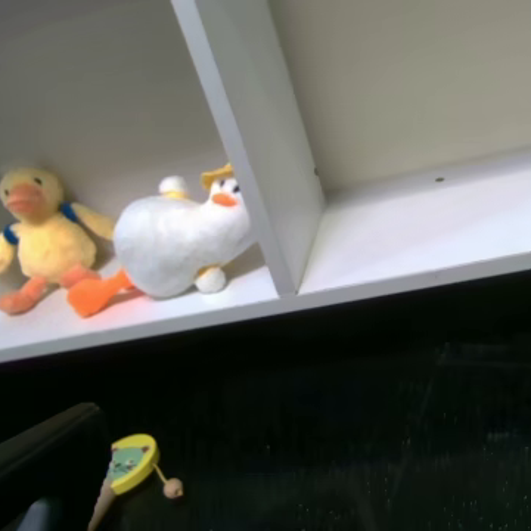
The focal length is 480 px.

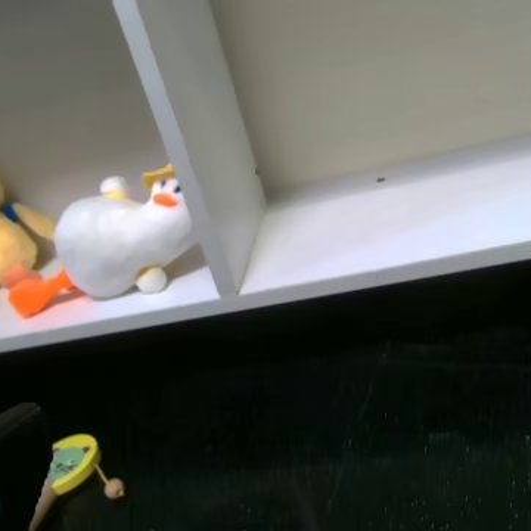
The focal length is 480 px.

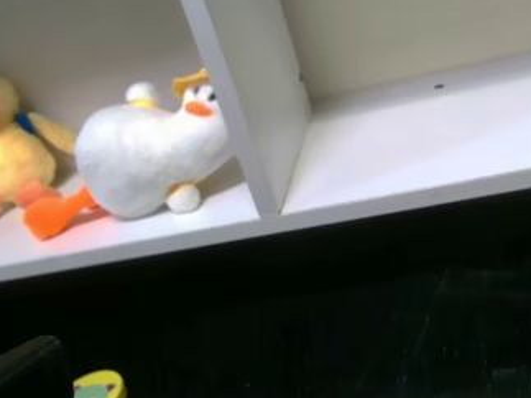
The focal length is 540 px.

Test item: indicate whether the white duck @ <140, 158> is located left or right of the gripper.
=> left
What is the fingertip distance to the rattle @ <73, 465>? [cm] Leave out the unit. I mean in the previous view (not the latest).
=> 29.4
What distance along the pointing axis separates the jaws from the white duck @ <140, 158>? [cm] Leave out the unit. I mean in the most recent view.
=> 23.2
